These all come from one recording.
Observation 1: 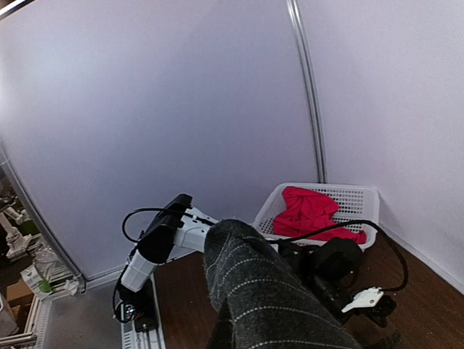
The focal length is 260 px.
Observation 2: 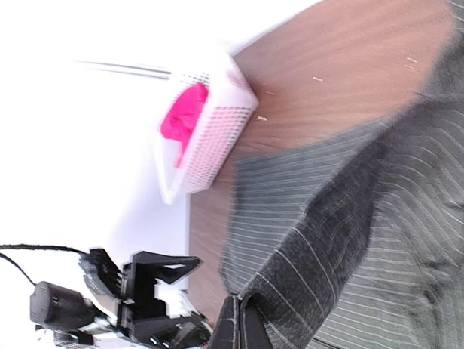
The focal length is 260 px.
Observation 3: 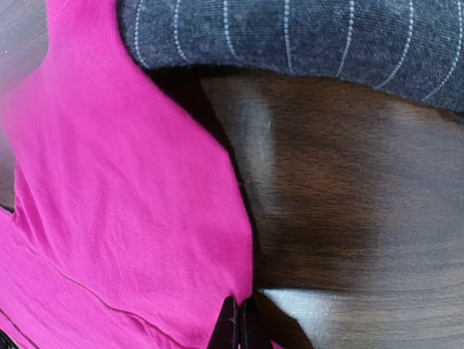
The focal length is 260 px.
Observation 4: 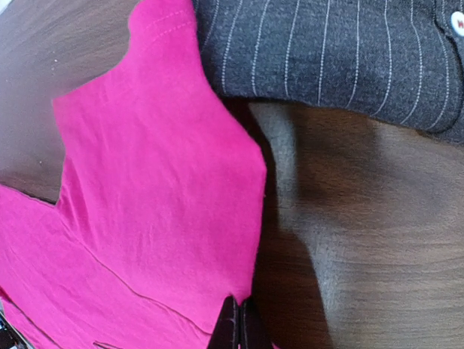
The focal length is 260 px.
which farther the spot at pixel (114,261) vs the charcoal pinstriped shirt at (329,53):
the spot at pixel (114,261)
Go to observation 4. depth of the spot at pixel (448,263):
10.0cm
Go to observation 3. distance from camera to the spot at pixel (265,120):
8.6cm
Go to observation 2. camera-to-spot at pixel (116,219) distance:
71.8cm
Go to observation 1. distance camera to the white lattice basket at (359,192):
74.7cm
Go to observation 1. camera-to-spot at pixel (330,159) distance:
90.8cm
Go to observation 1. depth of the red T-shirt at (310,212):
81.4cm
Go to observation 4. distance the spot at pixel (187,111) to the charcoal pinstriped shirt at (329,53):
6.1cm
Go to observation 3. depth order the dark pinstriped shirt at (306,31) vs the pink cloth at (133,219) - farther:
the pink cloth
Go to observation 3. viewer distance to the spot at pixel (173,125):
8.7cm
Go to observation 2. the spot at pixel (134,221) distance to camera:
74.7cm
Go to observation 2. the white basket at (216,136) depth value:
46.9cm
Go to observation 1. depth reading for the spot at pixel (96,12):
53.5cm
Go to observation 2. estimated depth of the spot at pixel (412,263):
20.0cm
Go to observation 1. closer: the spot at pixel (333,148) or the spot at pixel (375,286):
the spot at pixel (375,286)
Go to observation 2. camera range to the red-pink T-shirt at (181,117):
65.1cm
